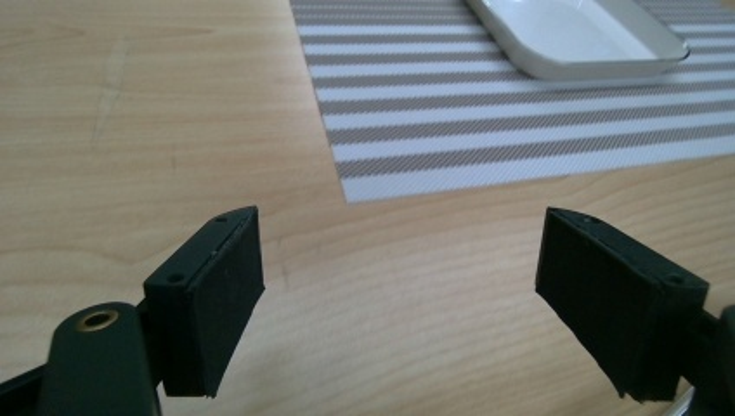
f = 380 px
Please tell me the depth of point (425, 286) as seen from the camera.
(A) 64.1 cm
(B) 32.0 cm
(C) 16.0 cm
Answer:
(C) 16.0 cm
How far into the scene is point (519, 295), counting from the camera?
(A) 16.4 cm
(B) 26.9 cm
Answer:
(A) 16.4 cm
Camera-wise, point (631, 75) or point (538, 304), which is closer?
(A) point (538, 304)
(B) point (631, 75)
Answer:
(A) point (538, 304)
What is the Euclidean distance between point (425, 286) and point (631, 75)?
(A) 24.6 cm
(B) 41.0 cm
(C) 14.8 cm
Answer:
(A) 24.6 cm
How much distance separates the camera from point (536, 305)?
(A) 16.3 cm
(B) 7.4 cm
Answer:
(A) 16.3 cm
Is it the case that point (586, 172) is closer to the camera than point (562, 342)?
(A) No
(B) Yes
Answer:
(A) No
